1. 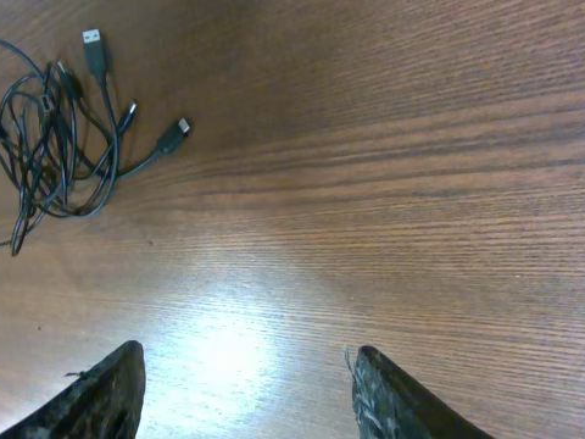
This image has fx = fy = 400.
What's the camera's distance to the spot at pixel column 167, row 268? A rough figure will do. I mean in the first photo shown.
About 11 in.
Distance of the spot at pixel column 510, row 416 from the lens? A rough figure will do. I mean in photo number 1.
About 8 in.
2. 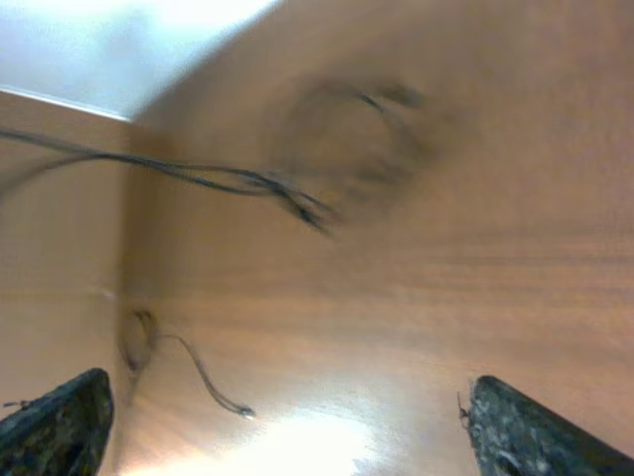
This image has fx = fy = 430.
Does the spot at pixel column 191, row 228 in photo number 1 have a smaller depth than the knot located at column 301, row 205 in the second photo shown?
Yep.
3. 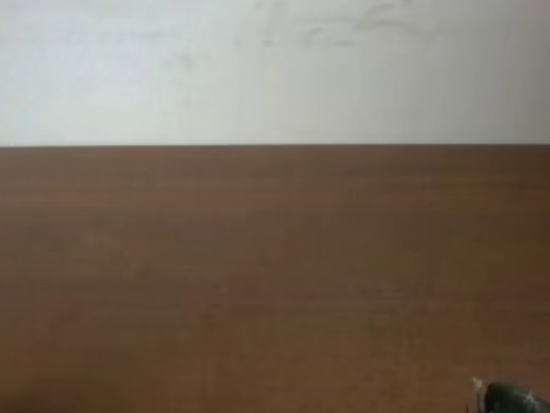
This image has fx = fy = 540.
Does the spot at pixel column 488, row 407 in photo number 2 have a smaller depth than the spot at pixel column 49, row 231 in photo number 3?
Yep.
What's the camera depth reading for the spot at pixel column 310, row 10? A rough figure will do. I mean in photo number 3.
About 22 in.
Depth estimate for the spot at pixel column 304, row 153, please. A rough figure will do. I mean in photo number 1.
About 9 in.
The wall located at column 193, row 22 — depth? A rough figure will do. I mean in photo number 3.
About 22 in.
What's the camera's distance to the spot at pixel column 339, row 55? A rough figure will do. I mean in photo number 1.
About 8 in.
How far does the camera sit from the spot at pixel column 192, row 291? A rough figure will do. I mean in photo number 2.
About 28 in.
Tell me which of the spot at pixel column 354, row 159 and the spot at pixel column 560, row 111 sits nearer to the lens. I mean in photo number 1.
The spot at pixel column 560, row 111.
